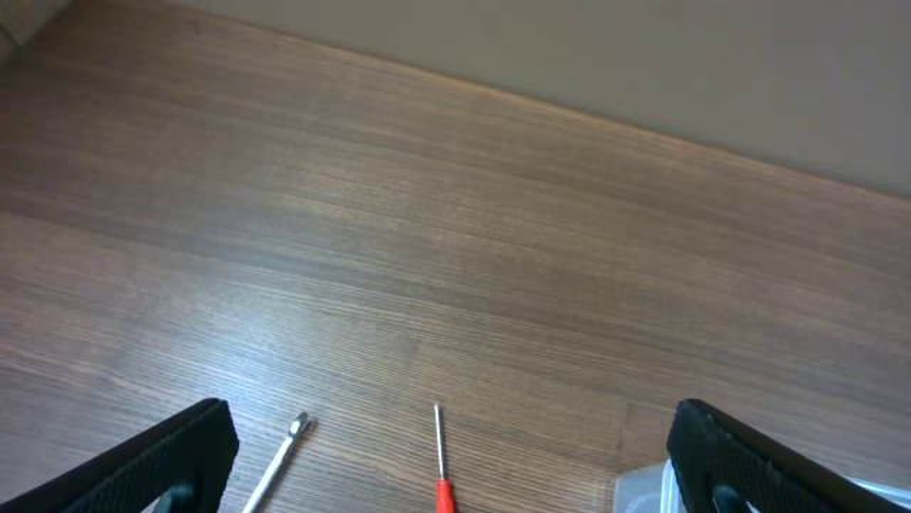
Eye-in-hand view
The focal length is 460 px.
offset from gripper axis to the silver shaft at 302,422: 10.7 cm to the left, 17.1 cm down
the thin silver rod at 437,413 distance from fingertips: 25.0 cm
the silver shaft at 302,422 depth along approach from the jaw tips: 16.6 cm
